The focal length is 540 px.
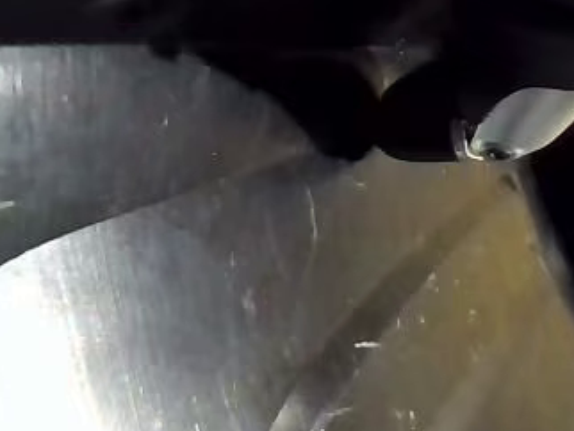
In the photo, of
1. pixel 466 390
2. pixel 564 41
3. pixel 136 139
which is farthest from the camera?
pixel 466 390

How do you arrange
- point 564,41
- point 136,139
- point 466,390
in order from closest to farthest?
point 564,41
point 136,139
point 466,390

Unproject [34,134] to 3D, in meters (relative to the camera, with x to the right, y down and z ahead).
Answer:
(-0.046, -0.015, 0.094)

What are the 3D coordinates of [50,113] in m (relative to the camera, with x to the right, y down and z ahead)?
(-0.043, -0.019, 0.095)

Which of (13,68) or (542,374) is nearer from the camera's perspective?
(13,68)

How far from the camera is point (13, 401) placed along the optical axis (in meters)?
0.09

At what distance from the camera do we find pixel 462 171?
6.45 inches

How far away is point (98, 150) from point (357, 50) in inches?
2.33

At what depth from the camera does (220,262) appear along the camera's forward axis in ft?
0.37

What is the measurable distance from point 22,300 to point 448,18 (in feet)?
0.30

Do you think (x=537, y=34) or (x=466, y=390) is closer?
(x=537, y=34)

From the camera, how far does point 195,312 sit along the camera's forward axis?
108 millimetres

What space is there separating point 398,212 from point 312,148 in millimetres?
40

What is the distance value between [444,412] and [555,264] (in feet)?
0.20

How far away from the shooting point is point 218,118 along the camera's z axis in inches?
4.47

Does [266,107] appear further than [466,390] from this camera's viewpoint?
No

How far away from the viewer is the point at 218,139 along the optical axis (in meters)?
0.11

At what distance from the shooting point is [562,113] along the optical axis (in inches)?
3.67

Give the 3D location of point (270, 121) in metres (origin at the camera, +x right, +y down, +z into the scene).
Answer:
(-0.004, -0.021, 0.121)

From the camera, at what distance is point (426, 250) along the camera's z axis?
16.7 cm

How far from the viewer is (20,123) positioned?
92 millimetres

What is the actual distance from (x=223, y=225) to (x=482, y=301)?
3.90 inches

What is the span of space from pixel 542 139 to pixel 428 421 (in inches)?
3.40
